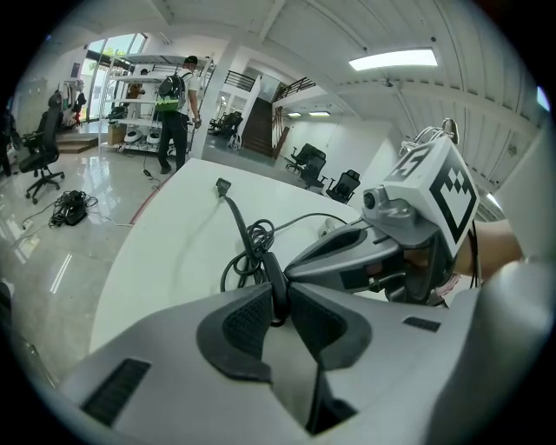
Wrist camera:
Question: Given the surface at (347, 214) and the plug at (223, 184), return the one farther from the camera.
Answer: The surface at (347, 214) sits farther back.

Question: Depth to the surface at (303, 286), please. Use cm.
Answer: Roughly 10.3 cm from the viewpoint.

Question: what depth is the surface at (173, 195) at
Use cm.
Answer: 17.5 cm, roughly.

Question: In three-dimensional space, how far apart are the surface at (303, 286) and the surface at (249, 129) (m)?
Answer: Approximately 4.933 m.

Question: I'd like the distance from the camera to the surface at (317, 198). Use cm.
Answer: About 49.7 cm.

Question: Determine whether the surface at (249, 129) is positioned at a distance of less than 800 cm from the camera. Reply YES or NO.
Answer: YES

